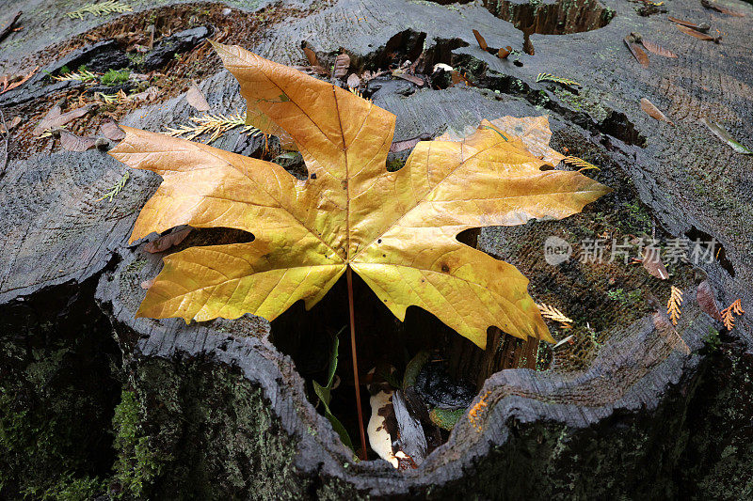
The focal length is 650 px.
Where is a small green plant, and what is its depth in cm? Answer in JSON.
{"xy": [328, 397], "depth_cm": 32.4}
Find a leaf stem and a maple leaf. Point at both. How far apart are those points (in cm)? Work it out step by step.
Leaf stem: pixel (355, 362), depth: about 32.7 cm
Maple leaf: pixel (344, 210), depth: about 32.3 cm
Offset in the image plane: about 7.7 cm
Depth offset = 32.7 - 32.3 = 0.4 cm
Distance = sqrt(offset in the image plane^2 + depth offset^2) = sqrt(7.7^2 + 0.4^2) = 7.7 cm
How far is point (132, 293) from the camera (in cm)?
33.7
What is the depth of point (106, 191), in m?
0.407
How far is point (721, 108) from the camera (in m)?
0.482
